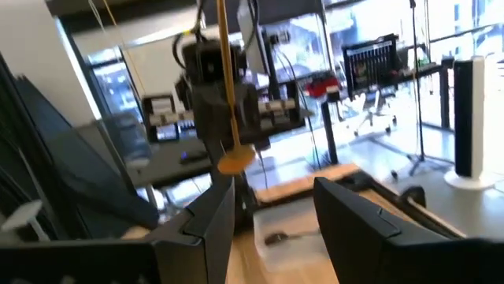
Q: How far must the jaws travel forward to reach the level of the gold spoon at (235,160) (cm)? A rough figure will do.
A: 14 cm
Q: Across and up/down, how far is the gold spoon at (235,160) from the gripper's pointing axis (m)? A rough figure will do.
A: Left by 0.03 m / down by 0.06 m
